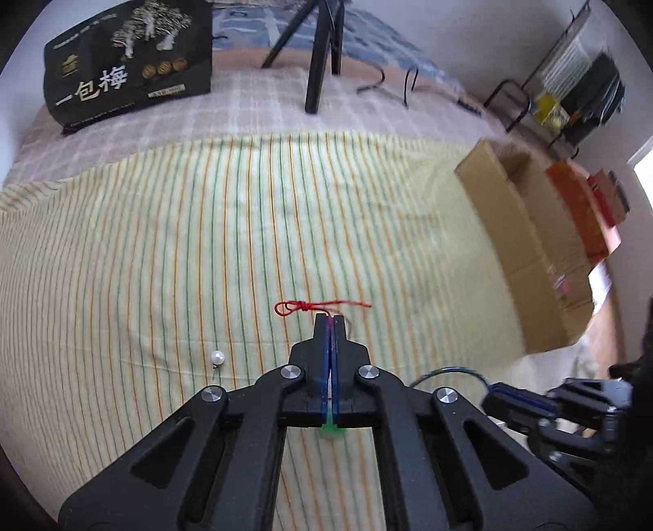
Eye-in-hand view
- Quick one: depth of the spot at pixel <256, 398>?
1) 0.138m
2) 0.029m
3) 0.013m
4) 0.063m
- 4
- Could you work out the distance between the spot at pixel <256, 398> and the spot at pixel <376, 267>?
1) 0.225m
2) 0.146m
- 2
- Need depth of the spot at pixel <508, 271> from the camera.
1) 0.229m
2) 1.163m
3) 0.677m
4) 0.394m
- 1
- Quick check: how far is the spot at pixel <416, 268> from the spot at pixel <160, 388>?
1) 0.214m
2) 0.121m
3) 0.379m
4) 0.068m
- 1
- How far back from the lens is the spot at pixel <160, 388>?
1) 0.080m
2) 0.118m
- 2
